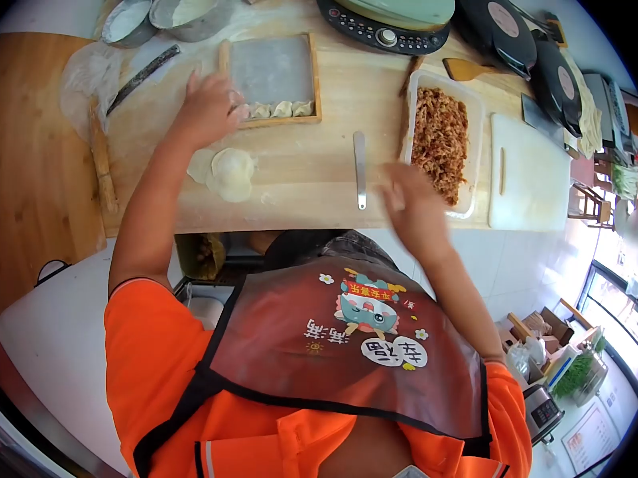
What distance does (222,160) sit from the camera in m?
0.443

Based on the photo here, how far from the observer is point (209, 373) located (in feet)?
0.486

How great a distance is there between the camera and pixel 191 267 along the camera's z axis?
106.0 cm

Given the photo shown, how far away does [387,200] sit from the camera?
1.068 ft

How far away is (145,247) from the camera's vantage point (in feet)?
0.894

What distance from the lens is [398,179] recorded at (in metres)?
0.320

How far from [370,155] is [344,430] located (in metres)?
0.451

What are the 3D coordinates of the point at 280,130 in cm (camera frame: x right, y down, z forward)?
(-7.1, -21.0, 43.6)

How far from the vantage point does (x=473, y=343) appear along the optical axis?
27.6cm

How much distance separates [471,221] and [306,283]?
1.500 ft

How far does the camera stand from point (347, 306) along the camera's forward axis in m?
0.261

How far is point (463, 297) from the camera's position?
11.22 inches

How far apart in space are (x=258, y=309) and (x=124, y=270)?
21.8cm

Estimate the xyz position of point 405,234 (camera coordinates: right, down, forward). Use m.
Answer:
(0.115, -0.006, 0.310)

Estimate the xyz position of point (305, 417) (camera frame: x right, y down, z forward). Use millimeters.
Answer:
(-6, 120, 133)

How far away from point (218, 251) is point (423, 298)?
36.84 inches
